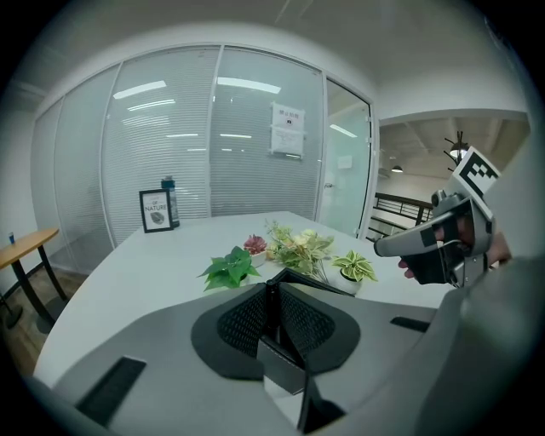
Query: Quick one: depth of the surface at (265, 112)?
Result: 37.0 in
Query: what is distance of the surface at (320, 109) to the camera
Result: 42.0 in
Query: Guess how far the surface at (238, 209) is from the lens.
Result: 43.5 in
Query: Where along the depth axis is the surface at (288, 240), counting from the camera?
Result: 14.4 in
